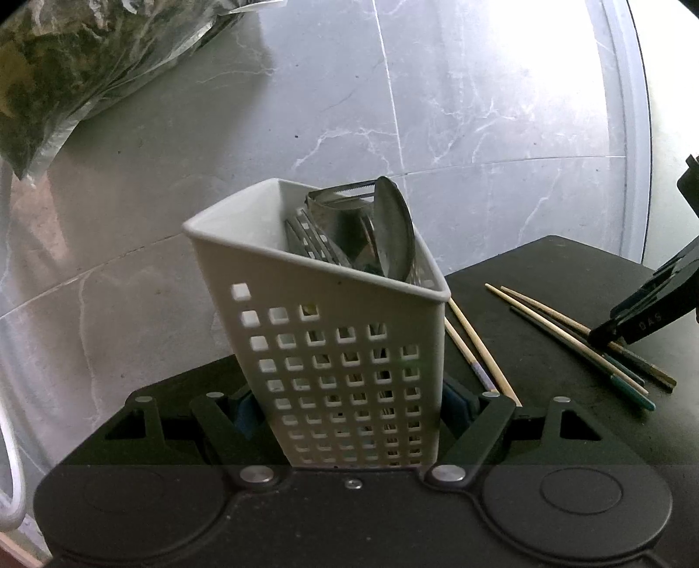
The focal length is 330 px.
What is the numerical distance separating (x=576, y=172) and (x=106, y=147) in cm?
73.8

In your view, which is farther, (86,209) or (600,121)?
(600,121)

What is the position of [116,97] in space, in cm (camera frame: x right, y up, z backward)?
(-19.6, 16.2, -17.2)

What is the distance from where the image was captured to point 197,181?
25.7 cm

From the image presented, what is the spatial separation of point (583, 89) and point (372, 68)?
495 mm

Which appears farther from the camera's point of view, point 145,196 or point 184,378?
point 184,378

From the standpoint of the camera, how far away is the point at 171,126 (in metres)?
0.227

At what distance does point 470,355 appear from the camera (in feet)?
0.884

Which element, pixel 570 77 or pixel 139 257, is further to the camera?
pixel 570 77

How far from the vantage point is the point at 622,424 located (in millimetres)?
170

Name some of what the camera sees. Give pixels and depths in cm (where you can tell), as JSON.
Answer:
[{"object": "marble floor", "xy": [481, 109], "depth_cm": 36.1}, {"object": "white perforated caddy", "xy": [341, 358]}]

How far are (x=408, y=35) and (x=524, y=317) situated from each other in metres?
0.347

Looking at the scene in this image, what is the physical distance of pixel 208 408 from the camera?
0.087m

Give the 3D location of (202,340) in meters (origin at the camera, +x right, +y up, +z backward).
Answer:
(-0.160, -0.045, -0.308)

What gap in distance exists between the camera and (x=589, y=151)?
513 millimetres

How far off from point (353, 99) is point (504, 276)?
0.943 ft

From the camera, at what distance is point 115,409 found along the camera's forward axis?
28.2 centimetres

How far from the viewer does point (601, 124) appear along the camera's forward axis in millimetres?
501
